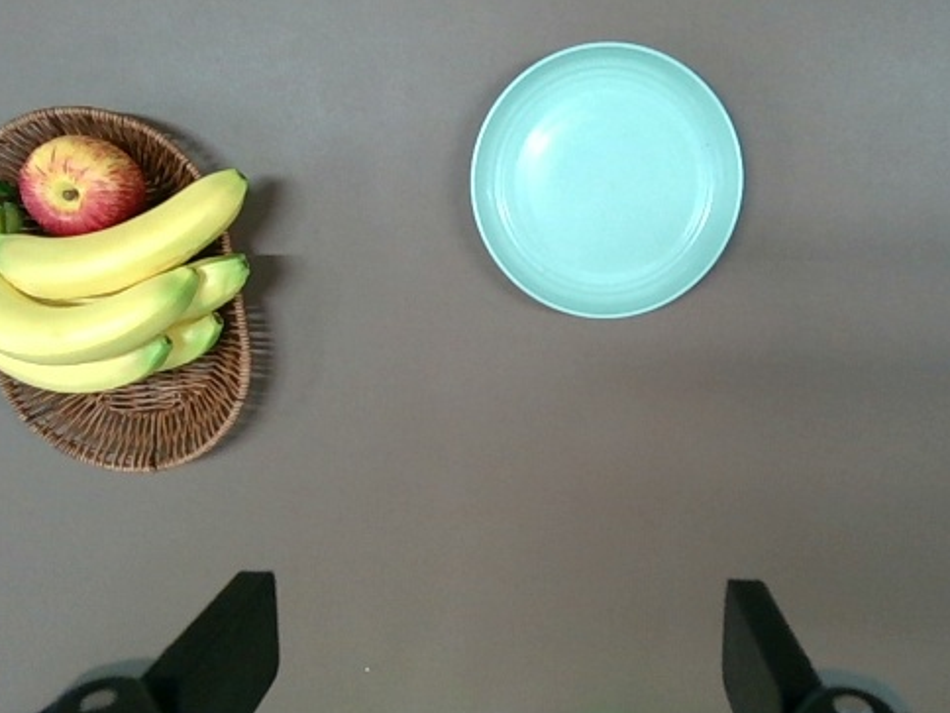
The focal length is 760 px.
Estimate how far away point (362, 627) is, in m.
0.673
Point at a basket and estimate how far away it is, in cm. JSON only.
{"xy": [148, 425], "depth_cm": 61.4}
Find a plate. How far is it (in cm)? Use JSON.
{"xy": [607, 177], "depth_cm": 57.2}
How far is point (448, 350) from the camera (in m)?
0.611
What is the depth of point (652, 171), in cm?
56.9
